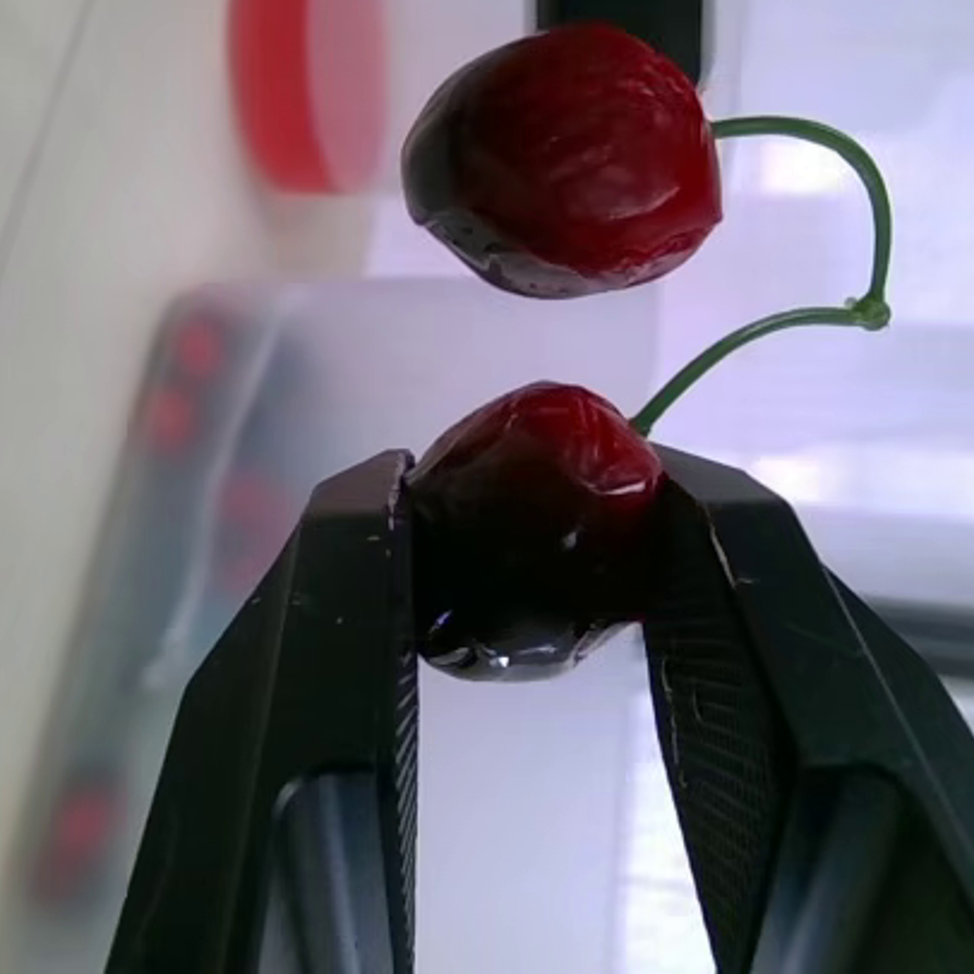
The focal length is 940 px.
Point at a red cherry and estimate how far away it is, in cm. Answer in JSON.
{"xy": [560, 159], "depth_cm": 8.4}
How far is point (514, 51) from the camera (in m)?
0.089
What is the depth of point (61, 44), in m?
0.345
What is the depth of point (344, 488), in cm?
9.0
